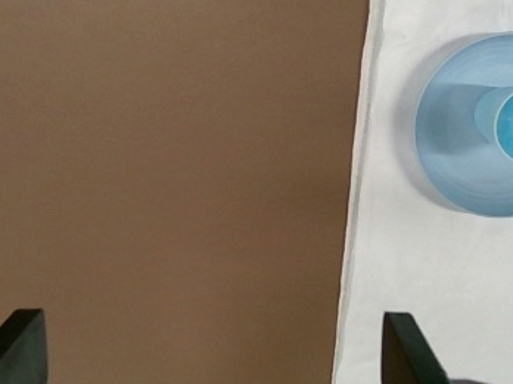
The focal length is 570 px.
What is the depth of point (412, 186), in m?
0.63
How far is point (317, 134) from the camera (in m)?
0.62
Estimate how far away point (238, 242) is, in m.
0.65
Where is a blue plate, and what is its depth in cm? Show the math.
Location: (491, 186)
Edge pixels: (507, 33), (507, 215)
Span in the image = 215 − 33 = 182 px
Actual span ≈ 19.7 cm
Depth = focal length × actual span / span in the image = 570 × 19.7 / 182 = 61.7 cm
